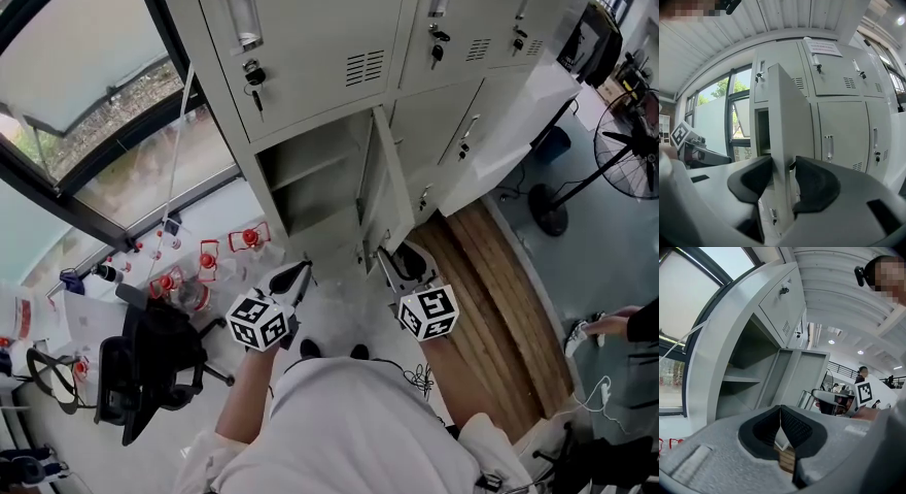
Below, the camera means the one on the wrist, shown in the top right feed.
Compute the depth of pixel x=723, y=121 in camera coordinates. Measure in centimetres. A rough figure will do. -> 130 cm.
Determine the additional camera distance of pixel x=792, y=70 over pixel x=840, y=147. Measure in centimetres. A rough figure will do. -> 5 cm.
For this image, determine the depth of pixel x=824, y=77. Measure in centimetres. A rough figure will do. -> 29 cm.
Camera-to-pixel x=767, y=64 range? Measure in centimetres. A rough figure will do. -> 35 cm.
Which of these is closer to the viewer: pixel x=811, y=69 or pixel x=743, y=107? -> Pixel x=811, y=69.
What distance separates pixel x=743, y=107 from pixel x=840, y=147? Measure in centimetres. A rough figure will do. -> 147 cm.
